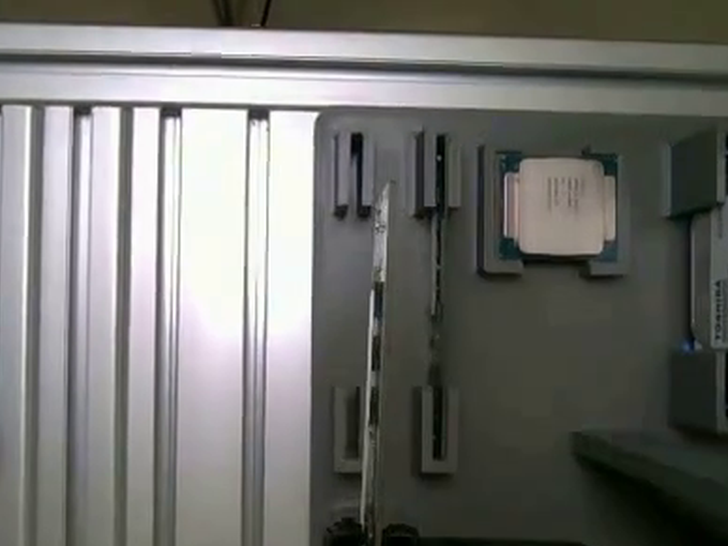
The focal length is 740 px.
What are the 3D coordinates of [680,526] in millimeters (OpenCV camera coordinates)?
(140, 113, 329)

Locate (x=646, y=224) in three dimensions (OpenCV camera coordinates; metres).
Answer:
(0.126, -0.021, 0.343)

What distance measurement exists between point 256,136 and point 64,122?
0.085 metres

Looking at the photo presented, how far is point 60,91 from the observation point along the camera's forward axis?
0.327 m

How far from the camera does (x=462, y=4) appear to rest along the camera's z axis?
1.272 meters

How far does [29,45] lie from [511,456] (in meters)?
0.281

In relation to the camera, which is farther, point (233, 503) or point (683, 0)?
point (683, 0)

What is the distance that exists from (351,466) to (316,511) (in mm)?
37

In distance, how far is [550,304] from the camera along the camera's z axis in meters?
0.333

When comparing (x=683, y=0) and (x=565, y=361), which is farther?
(x=683, y=0)

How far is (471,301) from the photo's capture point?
0.330m

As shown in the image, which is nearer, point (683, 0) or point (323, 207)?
point (323, 207)

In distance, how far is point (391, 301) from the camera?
325 mm

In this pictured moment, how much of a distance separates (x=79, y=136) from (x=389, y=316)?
161 mm

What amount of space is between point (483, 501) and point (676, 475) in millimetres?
99

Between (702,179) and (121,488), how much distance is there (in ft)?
0.925

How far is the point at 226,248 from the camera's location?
33.0cm

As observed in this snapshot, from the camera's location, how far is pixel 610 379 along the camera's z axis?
13.12 inches

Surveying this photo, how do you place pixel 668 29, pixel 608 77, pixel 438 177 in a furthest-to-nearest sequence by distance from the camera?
pixel 668 29 → pixel 608 77 → pixel 438 177

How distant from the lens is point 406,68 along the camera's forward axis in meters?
0.352

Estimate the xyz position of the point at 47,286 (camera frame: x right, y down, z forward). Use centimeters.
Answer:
(-14.0, 0.6, 31.8)

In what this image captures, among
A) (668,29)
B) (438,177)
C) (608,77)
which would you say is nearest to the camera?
(438,177)

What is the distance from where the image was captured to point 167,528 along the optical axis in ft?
1.034
